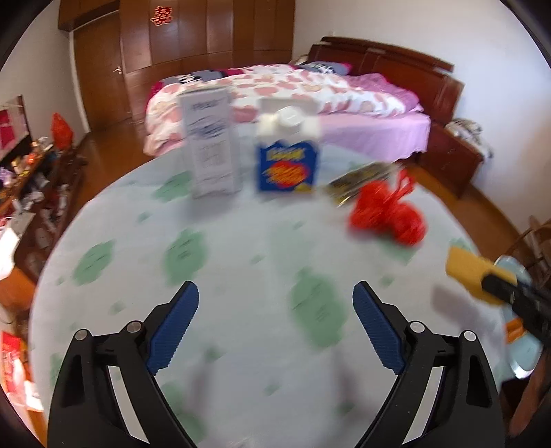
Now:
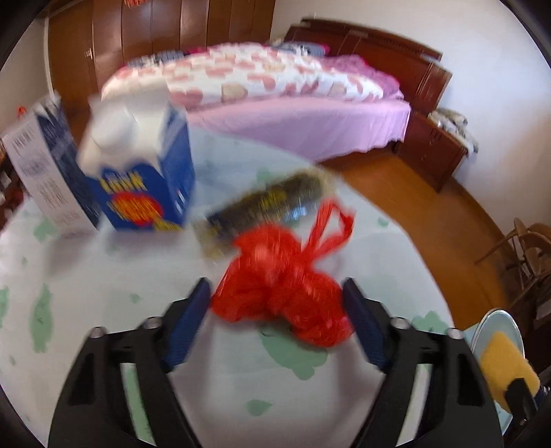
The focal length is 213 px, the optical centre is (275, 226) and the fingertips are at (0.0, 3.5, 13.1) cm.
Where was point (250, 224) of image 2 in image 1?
[361, 184]
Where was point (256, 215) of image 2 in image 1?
[361, 181]
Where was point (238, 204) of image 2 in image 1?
[348, 176]
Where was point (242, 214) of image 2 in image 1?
[356, 179]
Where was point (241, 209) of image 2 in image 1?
[355, 176]
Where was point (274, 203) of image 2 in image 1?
[369, 175]
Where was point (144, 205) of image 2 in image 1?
[297, 171]
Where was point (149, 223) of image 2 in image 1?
[293, 185]
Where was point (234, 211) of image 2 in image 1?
[351, 177]
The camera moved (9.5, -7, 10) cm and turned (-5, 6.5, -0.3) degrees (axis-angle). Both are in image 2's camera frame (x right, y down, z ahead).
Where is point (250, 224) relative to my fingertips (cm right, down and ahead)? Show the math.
In image 1: (361, 184)
Lens distortion: too large to triangulate
Depth by eye ~ 15.9 cm
Right of the camera = (x - centre x) * depth / focal length = (250 - 275) * 15.9 / 213 = -1.9 cm
Down from the camera = (y - centre y) * depth / focal length = (224 - 226) * 15.9 / 213 = -0.1 cm
Offset = (right, down, depth) - fingertips = (-1.9, -0.1, 15.9) - (0.0, 3.5, 13.1) = (-1.9, -3.6, 2.8) cm
Between the fingers? no
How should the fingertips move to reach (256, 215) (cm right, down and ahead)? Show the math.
In image 1: (361, 181)
Lens distortion: too large to triangulate
Depth by eye ~ 16.1 cm
Right of the camera = (x - centre x) * depth / focal length = (256 - 275) * 16.1 / 213 = -1.4 cm
Down from the camera = (y - centre y) * depth / focal length = (215 - 226) * 16.1 / 213 = -0.8 cm
Offset = (right, down, depth) - fingertips = (-1.4, -0.8, 16.1) - (0.0, 3.5, 13.1) = (-1.4, -4.3, 3.0) cm
Between the fingers? no
